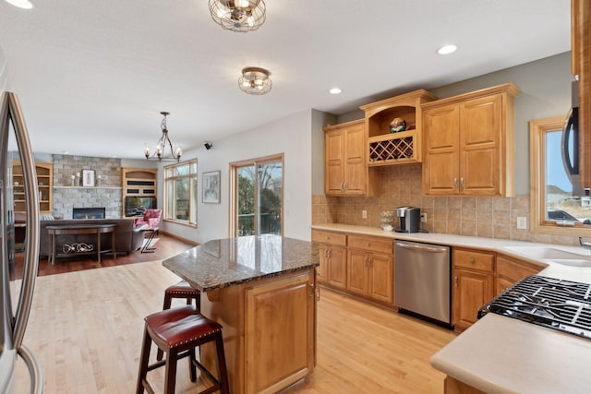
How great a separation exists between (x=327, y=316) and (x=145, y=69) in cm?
328

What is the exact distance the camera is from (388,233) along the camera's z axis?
11.4 feet

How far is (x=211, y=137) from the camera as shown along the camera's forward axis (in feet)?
21.3

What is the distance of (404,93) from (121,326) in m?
4.19

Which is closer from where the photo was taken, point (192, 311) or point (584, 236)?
point (192, 311)

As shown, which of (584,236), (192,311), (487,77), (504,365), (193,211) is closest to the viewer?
(504,365)

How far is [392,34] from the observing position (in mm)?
2342

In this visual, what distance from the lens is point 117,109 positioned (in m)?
4.32

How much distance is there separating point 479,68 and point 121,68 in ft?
12.0

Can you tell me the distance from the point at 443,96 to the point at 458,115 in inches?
21.2

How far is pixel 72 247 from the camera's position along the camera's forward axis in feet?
19.7

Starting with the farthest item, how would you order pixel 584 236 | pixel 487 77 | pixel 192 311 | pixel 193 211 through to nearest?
pixel 193 211 > pixel 487 77 > pixel 584 236 > pixel 192 311

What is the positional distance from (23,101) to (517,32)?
224 inches

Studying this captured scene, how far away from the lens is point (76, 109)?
4336mm

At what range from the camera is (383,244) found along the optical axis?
11.2ft

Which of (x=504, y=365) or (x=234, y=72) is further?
(x=234, y=72)

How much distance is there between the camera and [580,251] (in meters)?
2.33

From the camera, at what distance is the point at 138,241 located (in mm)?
6926

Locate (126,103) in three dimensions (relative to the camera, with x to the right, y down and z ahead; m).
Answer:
(-2.38, -1.31, 4.05)

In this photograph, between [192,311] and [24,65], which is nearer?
[192,311]

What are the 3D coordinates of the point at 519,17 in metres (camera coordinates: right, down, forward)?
(1.63, -1.31, 2.11)

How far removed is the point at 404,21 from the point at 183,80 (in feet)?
7.71

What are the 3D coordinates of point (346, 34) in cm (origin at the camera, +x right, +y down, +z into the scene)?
(42, -132, 235)
